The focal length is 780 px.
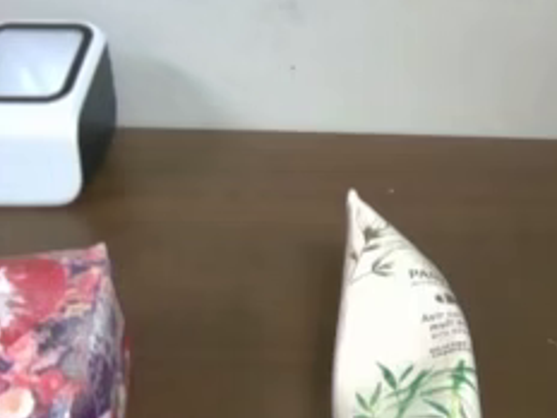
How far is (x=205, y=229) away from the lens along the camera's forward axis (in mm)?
506

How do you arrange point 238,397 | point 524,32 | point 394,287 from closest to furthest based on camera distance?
1. point 394,287
2. point 238,397
3. point 524,32

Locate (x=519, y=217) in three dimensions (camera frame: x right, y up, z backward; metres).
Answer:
(0.160, -0.005, -0.498)

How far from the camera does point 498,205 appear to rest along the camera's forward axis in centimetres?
51.4

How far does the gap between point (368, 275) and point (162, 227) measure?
19.7cm

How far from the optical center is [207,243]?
19.31 inches

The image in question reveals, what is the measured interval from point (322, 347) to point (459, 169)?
0.751 feet

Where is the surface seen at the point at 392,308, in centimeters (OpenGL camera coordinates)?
(4.8, -4.2, -32.3)

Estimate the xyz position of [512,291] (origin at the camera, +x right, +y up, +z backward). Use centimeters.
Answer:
(13.1, -4.7, -42.2)

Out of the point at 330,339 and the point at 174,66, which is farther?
the point at 174,66

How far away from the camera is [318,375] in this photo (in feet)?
1.22

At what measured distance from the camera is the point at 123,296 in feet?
1.46

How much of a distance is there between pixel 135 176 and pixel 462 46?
0.856 feet

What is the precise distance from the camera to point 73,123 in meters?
0.52

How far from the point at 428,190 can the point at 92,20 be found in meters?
0.29

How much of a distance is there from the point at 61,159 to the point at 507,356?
30.7cm

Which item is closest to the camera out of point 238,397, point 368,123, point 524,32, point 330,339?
point 238,397

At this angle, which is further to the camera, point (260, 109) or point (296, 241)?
point (260, 109)

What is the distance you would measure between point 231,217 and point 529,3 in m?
0.27

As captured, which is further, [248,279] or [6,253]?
[6,253]

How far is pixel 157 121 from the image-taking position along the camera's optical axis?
25.92 inches

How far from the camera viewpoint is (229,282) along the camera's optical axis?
0.45m

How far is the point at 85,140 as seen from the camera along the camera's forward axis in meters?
0.54
